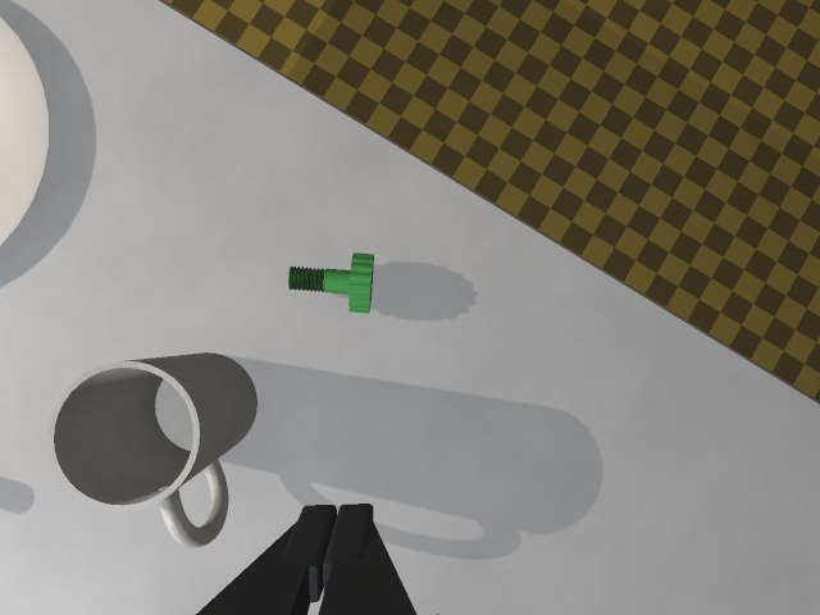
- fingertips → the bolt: 21 centimeters.
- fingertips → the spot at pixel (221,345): 25 centimeters.
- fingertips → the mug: 24 centimeters.
